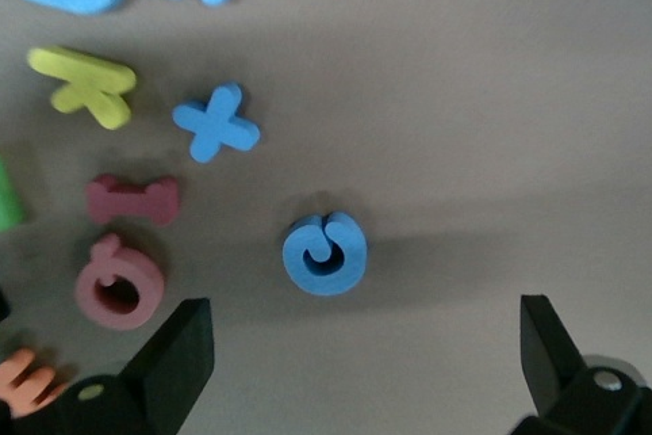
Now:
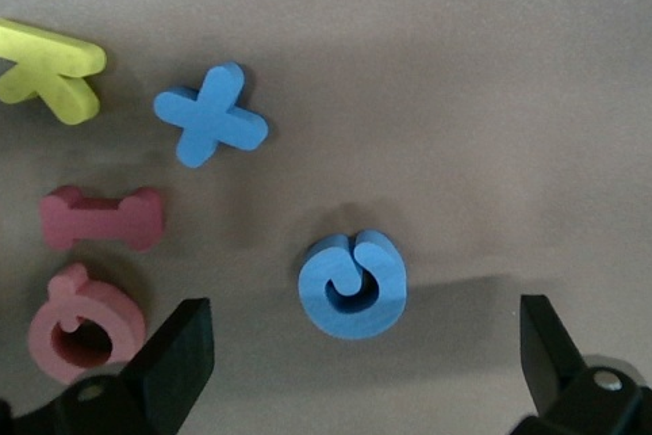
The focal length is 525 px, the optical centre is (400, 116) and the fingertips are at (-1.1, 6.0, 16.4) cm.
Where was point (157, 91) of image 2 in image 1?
[175, 104]
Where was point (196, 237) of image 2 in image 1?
[205, 215]
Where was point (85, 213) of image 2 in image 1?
[120, 195]
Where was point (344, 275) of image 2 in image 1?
[318, 246]
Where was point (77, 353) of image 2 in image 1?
[113, 301]
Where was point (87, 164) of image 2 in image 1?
[121, 158]
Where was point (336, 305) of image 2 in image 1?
[311, 269]
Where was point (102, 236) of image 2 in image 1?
[132, 213]
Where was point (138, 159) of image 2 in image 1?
[160, 154]
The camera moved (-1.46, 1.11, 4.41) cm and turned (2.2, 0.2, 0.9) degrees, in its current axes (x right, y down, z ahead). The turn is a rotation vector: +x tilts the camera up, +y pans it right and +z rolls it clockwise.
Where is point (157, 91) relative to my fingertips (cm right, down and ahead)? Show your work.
Match in image 1: (175, 104)
Lens distortion: small
With the camera's turn undone = (175, 104) rotated by (-2.2, -0.2, -0.9) degrees = (173, 128)
Disparity in y = 128 - 91 = 37 px
Pixels from centre = 128 - 116 = 12 px
Depth = (focal length * move down - pixels from centre * move ahead) / disparity = (525 * 1.11 - 12 * 4.41) / 37 = (582.75 - 52.92) / 37 = 529.83 / 37 = 14.3 cm
Right of the camera = (x - centre x) * depth / focal length = (157 - 400) * 14.3 / 525 = -6.6 cm
Down from the camera = (y - centre y) * depth / focal length = (91 - 116) * 14.3 / 525 = -0.7 cm
Offset = (right, down, depth) - fingertips = (-6.6, -0.7, 14.3) - (-1.1, 6.0, 16.4) = (-5.5, -6.7, -2.1) cm
Between the fingers? no
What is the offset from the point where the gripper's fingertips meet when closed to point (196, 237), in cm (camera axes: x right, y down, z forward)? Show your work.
Match in image 1: (205, 215)
Lens distortion: small
With the camera's turn undone = (205, 215) rotated by (-2.2, -0.2, -0.9) degrees = (203, 239)
Disparity in x = 203 - 196 = 7 px, too small to triangulate
Estimated depth: about 15.7 cm
Right of the camera = (x - centre x) * depth / focal length = (196 - 400) * 15.7 / 525 = -6.1 cm
Down from the camera = (y - centre y) * depth / focal length = (237 - 116) * 15.7 / 525 = 3.6 cm
Offset = (right, down, depth) - fingertips = (-6.1, 3.6, 15.7) - (-1.1, 6.0, 16.4) = (-5.0, -2.4, -0.7) cm
Between the fingers? no
